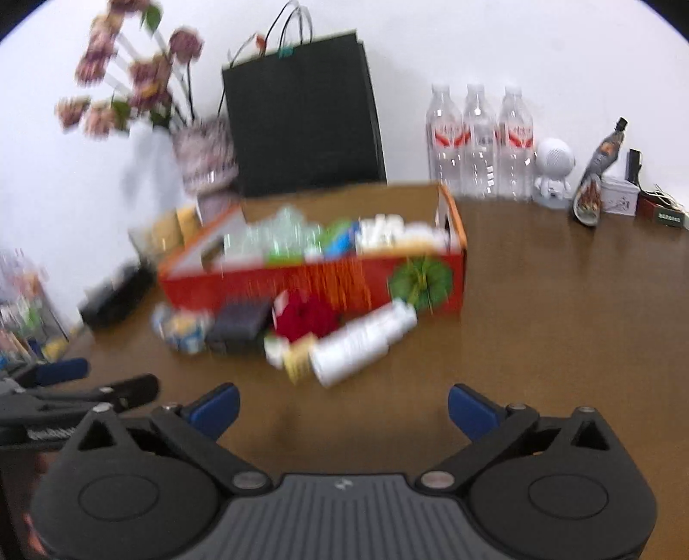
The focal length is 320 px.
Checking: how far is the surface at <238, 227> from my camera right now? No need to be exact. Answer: roughly 48 centimeters
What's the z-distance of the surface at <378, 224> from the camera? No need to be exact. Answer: roughly 42 centimeters
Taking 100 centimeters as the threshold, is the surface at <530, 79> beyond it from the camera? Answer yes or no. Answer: no
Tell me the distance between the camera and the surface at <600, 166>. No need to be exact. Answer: roughly 35 centimeters
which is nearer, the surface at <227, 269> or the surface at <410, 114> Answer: the surface at <227, 269>
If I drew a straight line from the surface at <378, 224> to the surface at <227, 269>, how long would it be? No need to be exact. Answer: roughly 21 centimeters
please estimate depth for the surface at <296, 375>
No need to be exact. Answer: roughly 26 centimeters
